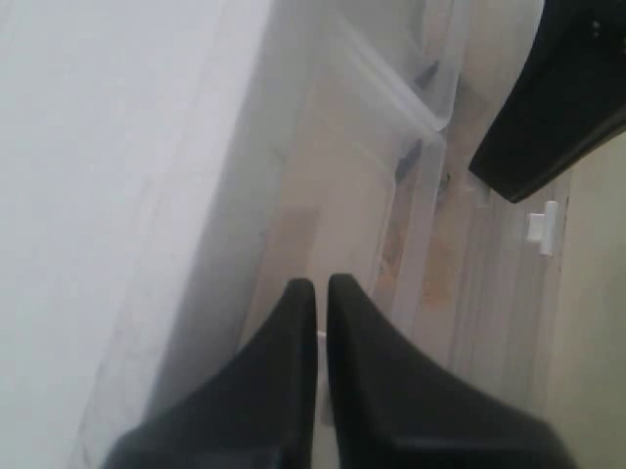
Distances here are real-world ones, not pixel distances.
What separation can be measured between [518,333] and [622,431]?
0.210ft

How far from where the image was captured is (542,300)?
280 mm

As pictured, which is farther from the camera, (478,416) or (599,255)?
(599,255)

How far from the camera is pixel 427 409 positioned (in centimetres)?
5.7

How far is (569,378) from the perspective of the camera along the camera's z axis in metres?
0.255

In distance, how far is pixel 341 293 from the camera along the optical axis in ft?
0.324

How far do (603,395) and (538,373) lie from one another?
0.106ft

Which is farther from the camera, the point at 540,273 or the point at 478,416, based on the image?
the point at 540,273

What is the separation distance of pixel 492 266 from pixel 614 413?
89 millimetres

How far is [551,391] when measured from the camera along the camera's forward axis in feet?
0.850

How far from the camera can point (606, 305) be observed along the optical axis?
0.257m

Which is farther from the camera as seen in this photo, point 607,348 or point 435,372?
point 607,348

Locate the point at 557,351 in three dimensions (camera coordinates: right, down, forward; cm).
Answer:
(13.3, 7.5, 26.4)

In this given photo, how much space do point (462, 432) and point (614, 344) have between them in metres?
0.245

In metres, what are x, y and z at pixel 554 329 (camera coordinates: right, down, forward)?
(0.134, 0.065, 0.269)

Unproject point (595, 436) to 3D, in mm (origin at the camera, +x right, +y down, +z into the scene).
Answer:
(140, 110, 239)

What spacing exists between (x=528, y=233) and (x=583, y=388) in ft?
0.282

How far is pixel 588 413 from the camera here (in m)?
0.245

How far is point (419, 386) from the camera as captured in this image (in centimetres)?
6.3

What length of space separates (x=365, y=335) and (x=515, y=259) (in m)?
0.222

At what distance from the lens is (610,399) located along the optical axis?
0.241 m
